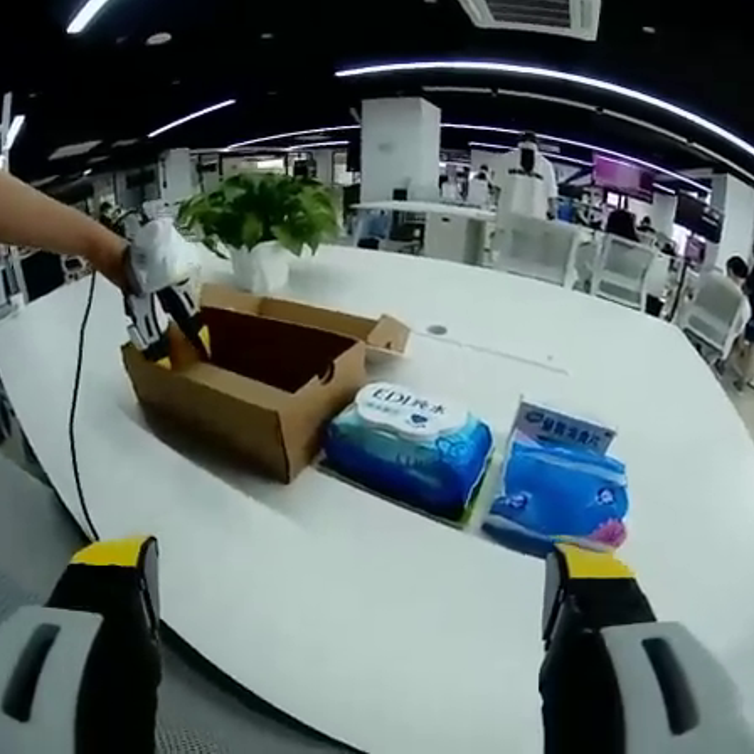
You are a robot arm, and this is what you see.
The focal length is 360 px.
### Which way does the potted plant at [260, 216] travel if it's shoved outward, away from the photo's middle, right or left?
left

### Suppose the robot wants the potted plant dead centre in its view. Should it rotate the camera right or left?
left

